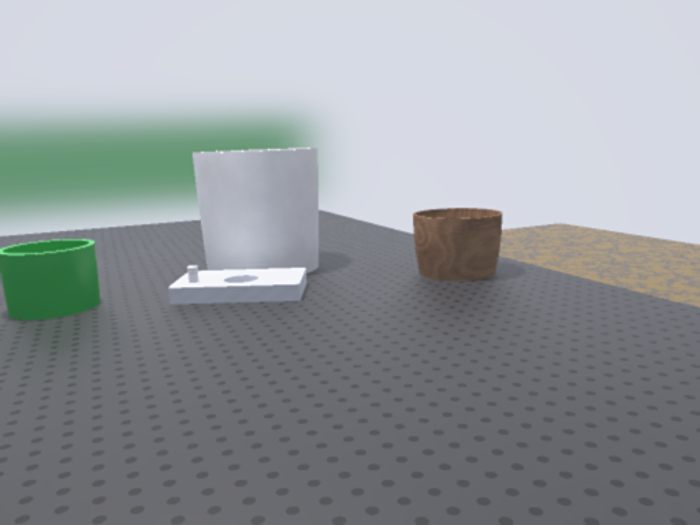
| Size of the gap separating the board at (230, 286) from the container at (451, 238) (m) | 0.092 m |
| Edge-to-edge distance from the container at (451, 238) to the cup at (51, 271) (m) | 0.244 m |
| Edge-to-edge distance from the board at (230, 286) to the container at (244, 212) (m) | 0.013 m |
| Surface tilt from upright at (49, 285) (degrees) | 1 degree |
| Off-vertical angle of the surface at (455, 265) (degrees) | 9 degrees |
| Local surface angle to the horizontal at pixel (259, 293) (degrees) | 90 degrees |
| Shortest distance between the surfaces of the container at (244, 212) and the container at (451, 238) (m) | 0.085 m |
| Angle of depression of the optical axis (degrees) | 12 degrees |
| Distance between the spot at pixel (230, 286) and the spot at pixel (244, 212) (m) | 0.078 m |
